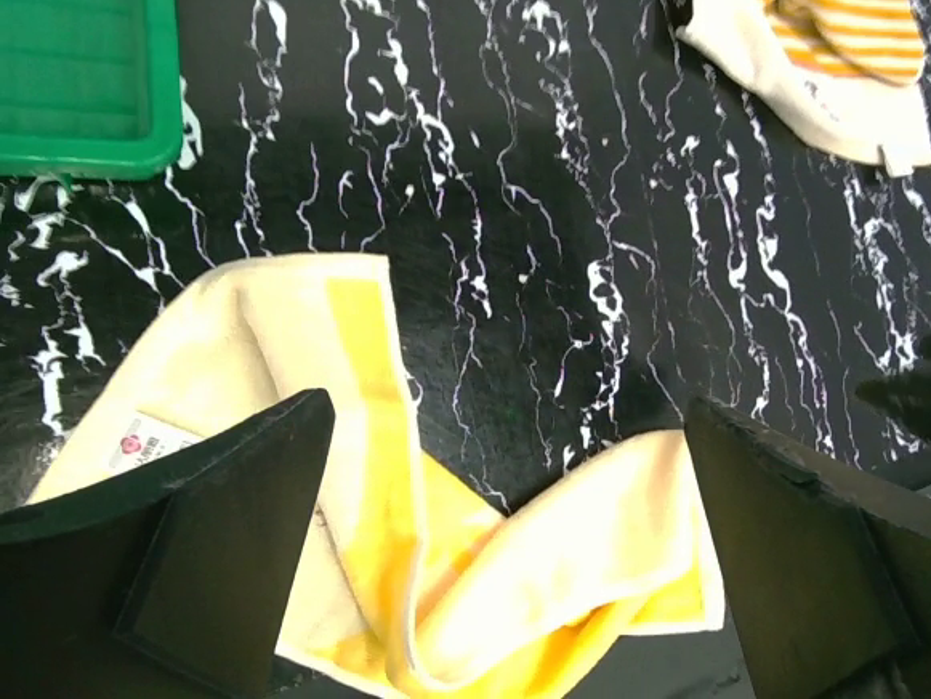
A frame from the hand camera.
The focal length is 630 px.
the green tray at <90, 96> distance along gripper axis (cm) = 20.3
the small white label at <148, 441> from gripper fingertips (cm) = 23.3
the cloth at <428, 593> L/R of the jaws = left
L/R of the green tray w.r.t. gripper = left
